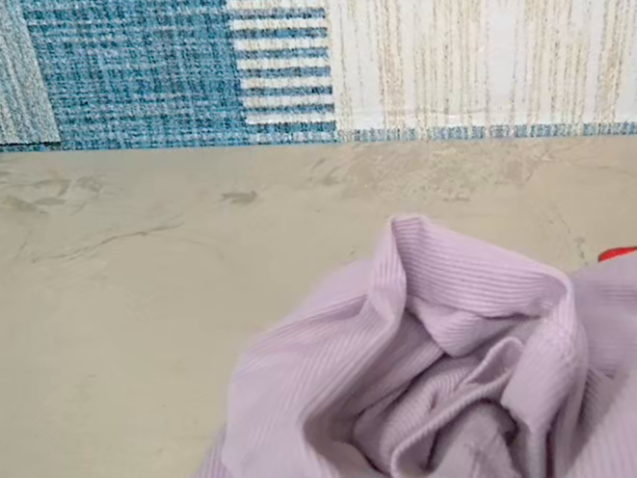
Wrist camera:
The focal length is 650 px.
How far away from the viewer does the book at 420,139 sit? No book in view, so I can't say.
how much further back is the surface at 428,119 compared to the lilac cloth at 538,444 The gap is 0.354 metres.
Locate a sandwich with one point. I can't tell, because I don't see any sandwich.
